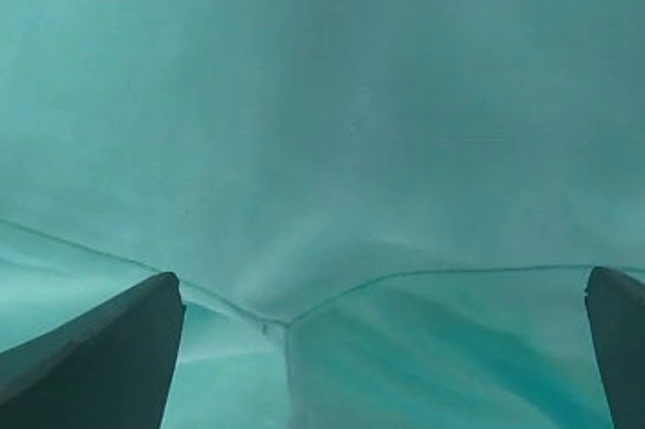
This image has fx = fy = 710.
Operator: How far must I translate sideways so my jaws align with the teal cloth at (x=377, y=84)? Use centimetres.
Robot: 0.2 cm to the left
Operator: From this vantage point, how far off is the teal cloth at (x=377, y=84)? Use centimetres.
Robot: 20.0 cm
